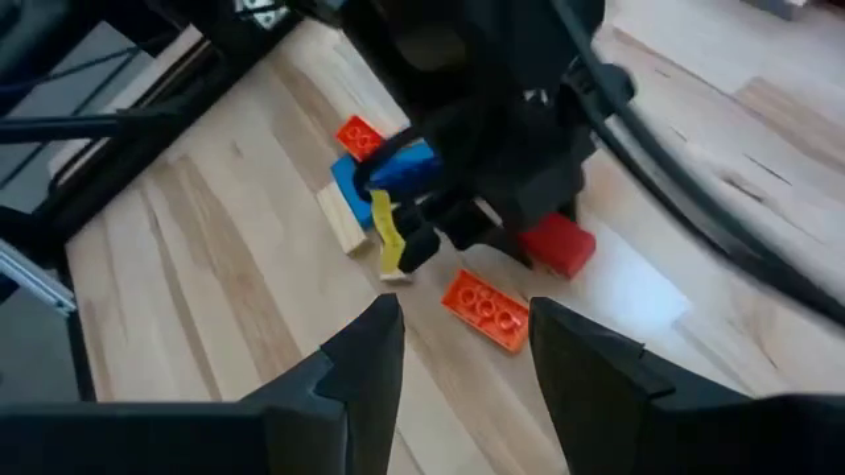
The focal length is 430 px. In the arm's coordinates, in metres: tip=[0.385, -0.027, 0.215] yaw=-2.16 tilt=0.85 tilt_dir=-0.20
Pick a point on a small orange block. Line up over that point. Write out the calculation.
Small orange block: at (477, 302)
Where the gripper would land: (572, 384)
Gap right in the picture: about -0.058 m
Gap up in the picture: about 0.058 m
Picture right, in the arm's axes = (cos(yaw), sin(yaw)) = (cos(-2.16), sin(-2.16)) = (-0.556, -0.831)
Picture up, in the arm's axes = (-sin(yaw), cos(yaw)) = (0.831, -0.556)
Move = gap right * picture right + gap up * picture up = -0.058 * (-0.556, -0.831) + 0.058 * (0.831, -0.556) = (0.080, 0.016) m
Goal = tip + move = (0.385, -0.027) + (0.080, 0.016) = (0.465, -0.011) m
Distance to move = sqrt(0.080^2 + 0.016^2) = 0.082 m
Lined up before the move (within 0.02 m)? 0.082 >= 0.02, so no
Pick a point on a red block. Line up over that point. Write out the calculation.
Red block: at (559, 243)
Where the gripper would land: (572, 384)
Gap right in the picture: about 0.006 m (as if seen from straight overhead; perspective puts the point's pixel left of the landing spot)
Gap up in the picture: about 0.092 m
Picture right, in the arm's axes = (cos(yaw), sin(yaw)) = (cos(-2.16), sin(-2.16)) = (-0.556, -0.831)
Picture up, in the arm's axes = (-sin(yaw), cos(yaw)) = (0.831, -0.556)
Move = gap right * picture right + gap up * picture up = 0.006 * (-0.556, -0.831) + 0.092 * (0.831, -0.556) = (0.073, -0.056) m
Goal = tip + move = (0.385, -0.027) + (0.073, -0.056) = (0.458, -0.083) m
Distance to move = sqrt(0.073^2 + (-0.056)^2) = 0.092 m
Lined up before the move (within 0.02 m)? 0.092 >= 0.02, so no
